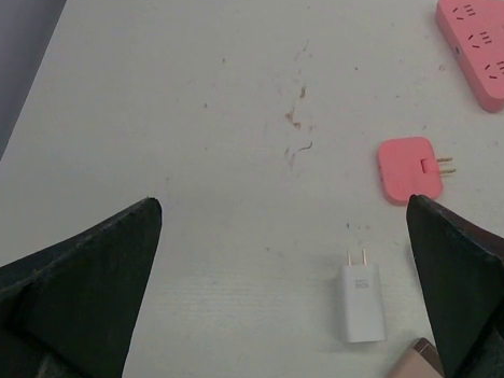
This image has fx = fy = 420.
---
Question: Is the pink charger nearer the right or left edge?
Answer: right

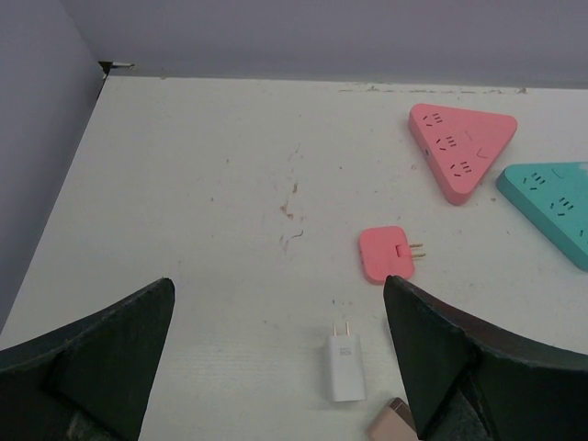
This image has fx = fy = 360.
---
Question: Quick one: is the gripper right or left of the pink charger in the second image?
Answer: left

